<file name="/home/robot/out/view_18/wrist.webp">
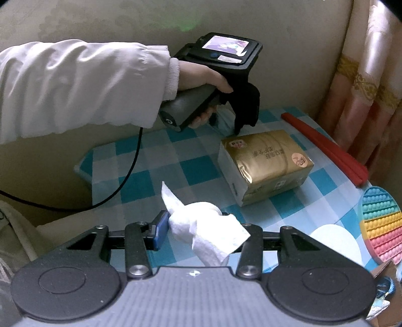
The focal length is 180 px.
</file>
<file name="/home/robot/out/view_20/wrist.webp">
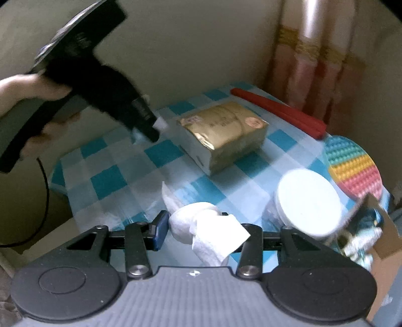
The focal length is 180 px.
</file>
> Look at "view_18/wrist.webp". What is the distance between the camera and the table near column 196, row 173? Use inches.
~12.7 inches
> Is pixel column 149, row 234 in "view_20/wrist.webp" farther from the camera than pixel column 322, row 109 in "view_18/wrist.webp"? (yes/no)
no
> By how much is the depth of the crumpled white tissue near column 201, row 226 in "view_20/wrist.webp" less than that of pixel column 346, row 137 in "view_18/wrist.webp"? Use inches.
12.3 inches
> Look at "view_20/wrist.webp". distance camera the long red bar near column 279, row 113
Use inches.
~16.7 inches
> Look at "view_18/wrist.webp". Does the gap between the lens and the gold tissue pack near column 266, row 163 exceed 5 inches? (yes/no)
yes
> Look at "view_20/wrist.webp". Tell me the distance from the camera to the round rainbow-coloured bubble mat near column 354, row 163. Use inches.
~12.7 inches
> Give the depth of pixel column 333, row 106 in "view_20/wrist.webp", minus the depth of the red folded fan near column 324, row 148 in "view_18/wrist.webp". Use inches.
8.2 inches
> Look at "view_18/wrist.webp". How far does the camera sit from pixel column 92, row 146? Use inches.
~14.2 inches
